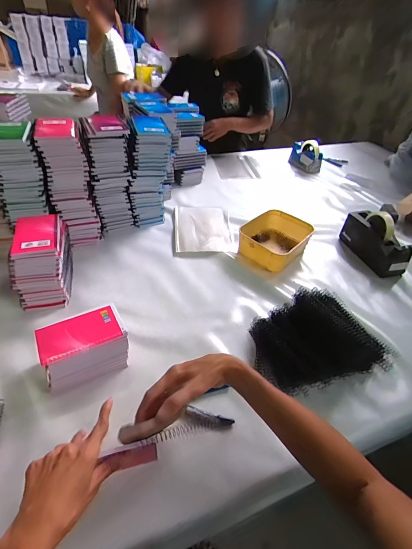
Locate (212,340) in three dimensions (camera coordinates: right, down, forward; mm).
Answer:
(14, 136, 602)

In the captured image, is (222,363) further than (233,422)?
No

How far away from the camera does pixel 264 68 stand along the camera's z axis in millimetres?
1302

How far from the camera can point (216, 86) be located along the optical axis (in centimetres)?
136.3

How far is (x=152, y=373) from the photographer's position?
552mm

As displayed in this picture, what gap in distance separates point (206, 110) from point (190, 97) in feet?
0.367

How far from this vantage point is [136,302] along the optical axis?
66.5 cm

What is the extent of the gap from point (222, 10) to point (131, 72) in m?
0.796

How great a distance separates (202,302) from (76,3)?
2.289 metres

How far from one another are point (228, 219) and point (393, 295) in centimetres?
52.9

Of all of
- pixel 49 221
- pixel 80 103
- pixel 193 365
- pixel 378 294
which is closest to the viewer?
pixel 193 365

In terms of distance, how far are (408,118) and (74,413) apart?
80.96 inches

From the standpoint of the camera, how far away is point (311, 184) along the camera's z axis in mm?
1186

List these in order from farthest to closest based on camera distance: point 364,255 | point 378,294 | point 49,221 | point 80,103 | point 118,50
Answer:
point 80,103, point 118,50, point 364,255, point 378,294, point 49,221

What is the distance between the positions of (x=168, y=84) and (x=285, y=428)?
163.8 cm

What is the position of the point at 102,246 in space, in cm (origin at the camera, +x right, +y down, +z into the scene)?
(-29.5, -8.1, 83.0)

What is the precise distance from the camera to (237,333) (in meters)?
0.617

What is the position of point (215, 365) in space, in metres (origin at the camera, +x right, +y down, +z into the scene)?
(0.013, 0.126, 0.404)

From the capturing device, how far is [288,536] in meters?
1.005

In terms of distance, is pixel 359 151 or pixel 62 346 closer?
pixel 62 346

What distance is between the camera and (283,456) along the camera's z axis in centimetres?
44.4

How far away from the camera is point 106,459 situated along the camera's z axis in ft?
1.180

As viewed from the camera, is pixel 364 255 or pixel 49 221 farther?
pixel 364 255
